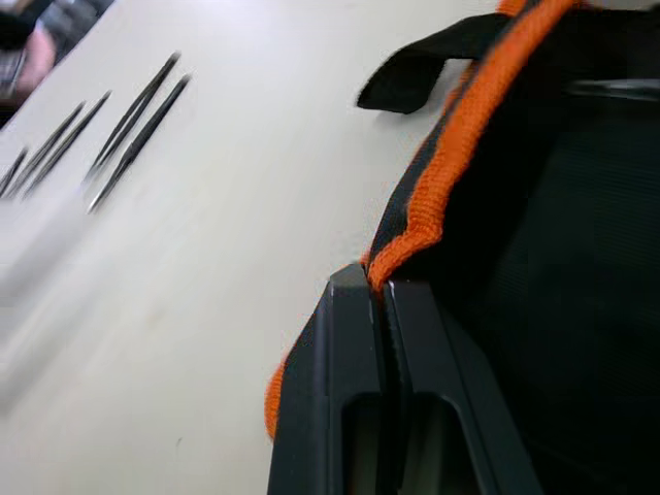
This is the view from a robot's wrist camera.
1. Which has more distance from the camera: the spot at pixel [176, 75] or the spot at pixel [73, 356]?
The spot at pixel [176, 75]
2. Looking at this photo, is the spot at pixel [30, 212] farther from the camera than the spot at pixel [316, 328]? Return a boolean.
True
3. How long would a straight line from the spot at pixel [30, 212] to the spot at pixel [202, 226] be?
~22.2 centimetres
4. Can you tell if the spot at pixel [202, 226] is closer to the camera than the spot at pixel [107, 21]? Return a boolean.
True
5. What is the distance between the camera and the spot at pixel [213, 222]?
~18.7 centimetres
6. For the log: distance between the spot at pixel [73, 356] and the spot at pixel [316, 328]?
~17.3 centimetres
